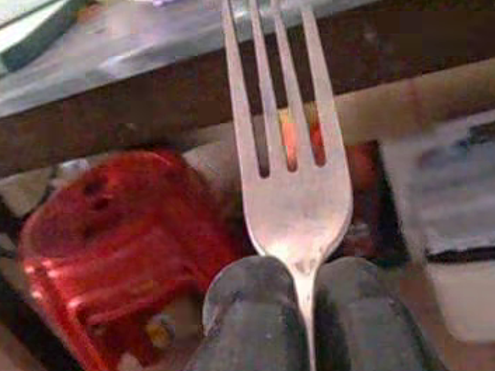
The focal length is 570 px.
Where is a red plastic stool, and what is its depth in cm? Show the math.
Location: (145, 205)
Endpoints: (68, 345), (231, 240)
Size in pixels = sqrt((231 - 68)^2 + (345 - 240)^2) = 194 px
True size ≈ 28.4 cm
Depth = focal length * true size / size in pixels = 570 * 28.4 / 194 = 83.4 cm
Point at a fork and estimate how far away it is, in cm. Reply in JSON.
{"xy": [296, 205], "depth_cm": 11.4}
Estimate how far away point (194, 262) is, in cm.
81.2
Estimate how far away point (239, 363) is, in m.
0.066
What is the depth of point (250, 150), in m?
0.126
